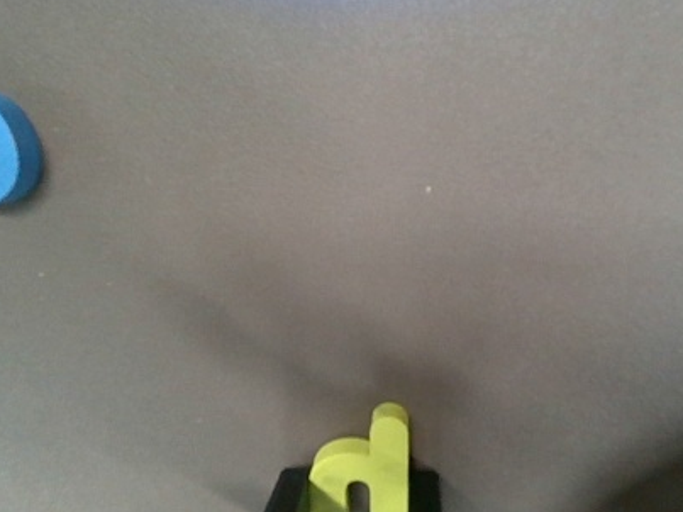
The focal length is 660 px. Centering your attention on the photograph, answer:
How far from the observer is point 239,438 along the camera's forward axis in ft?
0.525

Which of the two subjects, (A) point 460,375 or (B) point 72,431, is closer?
(A) point 460,375

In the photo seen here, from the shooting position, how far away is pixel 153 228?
0.152 meters

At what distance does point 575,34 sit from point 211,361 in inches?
4.20

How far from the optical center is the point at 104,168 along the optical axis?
0.494 feet

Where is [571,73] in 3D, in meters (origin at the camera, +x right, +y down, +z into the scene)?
(0.046, -0.036, 0.126)

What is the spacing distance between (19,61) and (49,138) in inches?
0.66

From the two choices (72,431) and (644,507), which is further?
(72,431)

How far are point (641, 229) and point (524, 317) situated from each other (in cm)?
3.1

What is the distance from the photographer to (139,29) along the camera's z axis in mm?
142

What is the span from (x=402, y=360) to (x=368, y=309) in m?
0.014

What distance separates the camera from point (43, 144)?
152mm

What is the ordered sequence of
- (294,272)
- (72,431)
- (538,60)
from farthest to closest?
(72,431)
(294,272)
(538,60)

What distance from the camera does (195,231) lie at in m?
0.150

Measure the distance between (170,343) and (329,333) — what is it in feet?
0.126

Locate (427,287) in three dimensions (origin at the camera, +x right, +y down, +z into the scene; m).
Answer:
(0.019, 0.007, 0.142)

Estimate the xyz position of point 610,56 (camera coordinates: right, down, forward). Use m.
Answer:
(0.053, -0.039, 0.124)

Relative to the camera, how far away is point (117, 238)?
15.4 cm

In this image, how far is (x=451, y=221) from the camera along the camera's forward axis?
0.138 m

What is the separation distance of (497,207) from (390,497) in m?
0.070

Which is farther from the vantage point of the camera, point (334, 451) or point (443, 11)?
point (334, 451)

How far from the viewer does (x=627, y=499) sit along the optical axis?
14.4 centimetres

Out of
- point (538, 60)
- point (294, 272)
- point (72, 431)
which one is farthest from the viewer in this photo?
point (72, 431)
